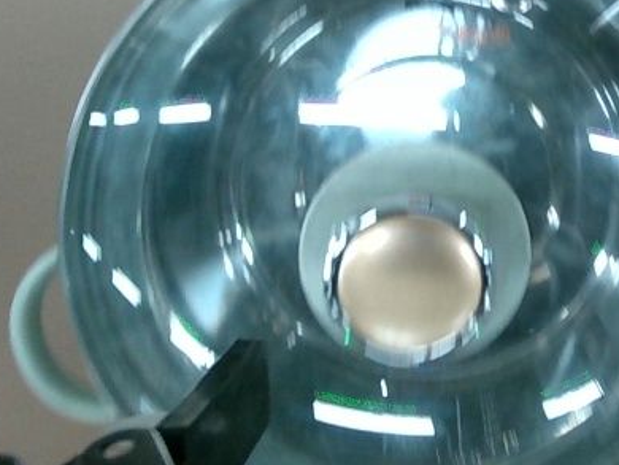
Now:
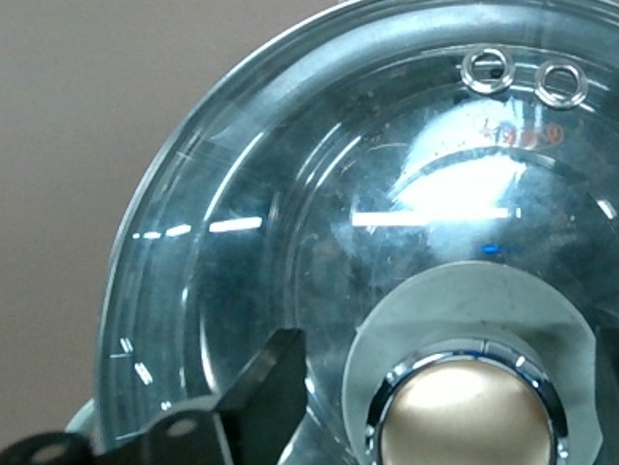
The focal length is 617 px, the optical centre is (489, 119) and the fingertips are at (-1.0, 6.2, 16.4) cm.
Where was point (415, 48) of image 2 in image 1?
out of view
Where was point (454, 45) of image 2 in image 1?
out of view
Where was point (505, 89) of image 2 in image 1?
out of view
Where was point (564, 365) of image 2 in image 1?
[496, 230]
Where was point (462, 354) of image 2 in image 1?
[411, 211]
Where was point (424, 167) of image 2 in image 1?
[372, 66]
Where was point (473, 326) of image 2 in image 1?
[422, 191]
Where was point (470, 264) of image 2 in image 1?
[419, 144]
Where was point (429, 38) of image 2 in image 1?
out of view
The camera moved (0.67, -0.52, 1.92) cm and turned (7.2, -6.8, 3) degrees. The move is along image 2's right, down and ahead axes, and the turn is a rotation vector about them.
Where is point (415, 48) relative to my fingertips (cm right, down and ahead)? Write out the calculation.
Same point in image 1: out of view, so can't triangulate
Depth by eye ≈ 20.1 cm
Right of the camera = (x - centre x) × depth / focal length = (415 - 489) × 20.1 / 617 = -2.4 cm
Down from the camera = (y - centre y) × depth / focal length = (48 - 119) × 20.1 / 617 = -2.3 cm
Offset = (right, down, depth) - fingertips = (-2.4, -2.3, 20.1) - (-1.0, 6.2, 16.4) = (-1.4, -8.5, 3.7) cm
Between the fingers? no
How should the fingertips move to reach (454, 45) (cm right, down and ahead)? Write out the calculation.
Same point in image 1: out of view, so can't triangulate
Depth by eye ≈ 20.1 cm
Right of the camera = (x - centre x) × depth / focal length = (454 - 489) × 20.1 / 617 = -1.1 cm
Down from the camera = (y - centre y) × depth / focal length = (45 - 119) × 20.1 / 617 = -2.4 cm
Offset = (right, down, depth) - fingertips = (-1.1, -2.4, 20.1) - (-1.0, 6.2, 16.4) = (-0.1, -8.6, 3.7) cm
Between the fingers? no
